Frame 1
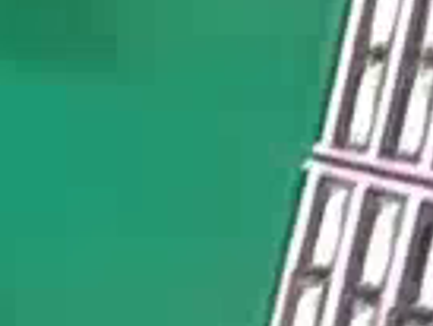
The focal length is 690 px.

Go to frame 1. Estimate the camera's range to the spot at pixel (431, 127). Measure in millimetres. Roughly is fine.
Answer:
519 millimeters.
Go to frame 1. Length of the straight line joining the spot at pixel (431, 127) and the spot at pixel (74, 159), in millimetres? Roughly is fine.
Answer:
259 millimeters.
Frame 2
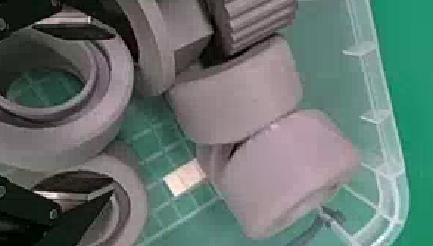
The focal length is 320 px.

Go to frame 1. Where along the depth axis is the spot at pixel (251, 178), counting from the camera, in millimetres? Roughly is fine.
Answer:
537 millimeters.
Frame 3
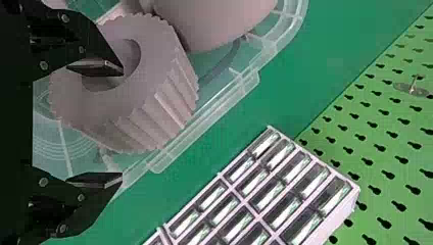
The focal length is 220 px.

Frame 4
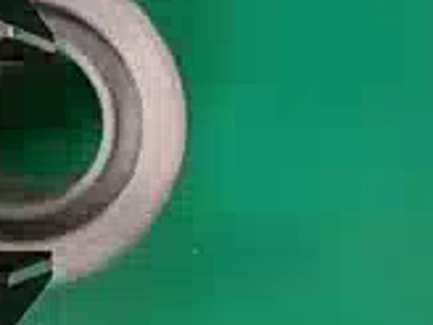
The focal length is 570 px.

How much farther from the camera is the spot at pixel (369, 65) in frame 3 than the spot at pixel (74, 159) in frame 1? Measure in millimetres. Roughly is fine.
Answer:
269 millimeters.
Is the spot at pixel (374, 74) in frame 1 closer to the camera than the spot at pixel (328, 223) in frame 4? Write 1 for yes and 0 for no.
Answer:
0
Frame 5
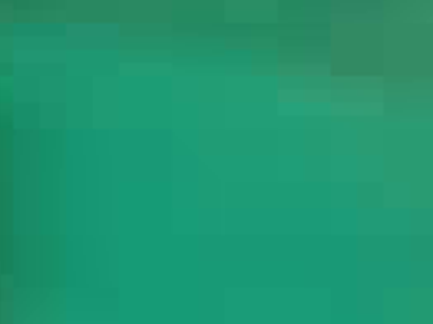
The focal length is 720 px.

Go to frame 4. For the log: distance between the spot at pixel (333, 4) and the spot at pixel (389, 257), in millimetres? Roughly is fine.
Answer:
162 millimeters.
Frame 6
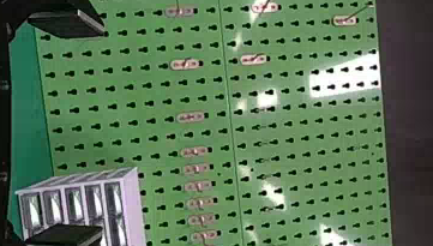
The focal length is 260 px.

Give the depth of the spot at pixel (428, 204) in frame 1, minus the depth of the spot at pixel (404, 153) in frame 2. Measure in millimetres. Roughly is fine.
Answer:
99 millimeters.
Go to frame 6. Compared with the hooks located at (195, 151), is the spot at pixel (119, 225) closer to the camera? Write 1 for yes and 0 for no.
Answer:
1
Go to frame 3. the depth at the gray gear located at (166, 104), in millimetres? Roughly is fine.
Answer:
152 millimeters.
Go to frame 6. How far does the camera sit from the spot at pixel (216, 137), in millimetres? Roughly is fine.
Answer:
754 millimeters.
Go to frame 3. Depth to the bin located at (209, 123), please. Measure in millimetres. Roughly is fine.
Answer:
207 millimeters.
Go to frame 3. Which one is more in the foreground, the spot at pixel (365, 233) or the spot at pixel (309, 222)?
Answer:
The spot at pixel (309, 222).
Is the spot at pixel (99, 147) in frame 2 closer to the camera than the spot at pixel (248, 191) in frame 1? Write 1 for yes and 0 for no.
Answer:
1
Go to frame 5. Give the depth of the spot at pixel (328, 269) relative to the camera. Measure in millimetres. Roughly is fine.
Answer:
309 millimeters.
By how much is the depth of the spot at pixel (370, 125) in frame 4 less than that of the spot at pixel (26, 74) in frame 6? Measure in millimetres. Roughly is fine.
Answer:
344 millimeters.
